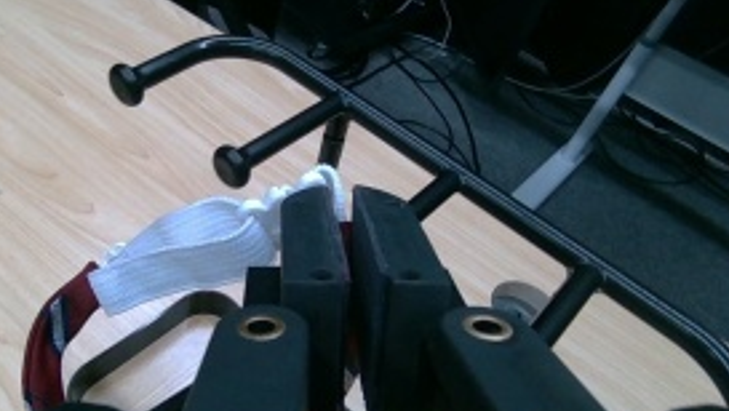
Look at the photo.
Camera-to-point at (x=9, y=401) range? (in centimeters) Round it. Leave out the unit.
27
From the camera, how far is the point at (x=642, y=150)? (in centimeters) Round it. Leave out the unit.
183
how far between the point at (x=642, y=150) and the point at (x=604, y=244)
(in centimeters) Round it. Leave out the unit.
50
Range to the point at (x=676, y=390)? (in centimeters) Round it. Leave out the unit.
39
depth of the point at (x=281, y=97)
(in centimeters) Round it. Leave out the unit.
50
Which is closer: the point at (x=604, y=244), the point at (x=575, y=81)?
point at (x=604, y=244)
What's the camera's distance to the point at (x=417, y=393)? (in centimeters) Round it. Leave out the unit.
8
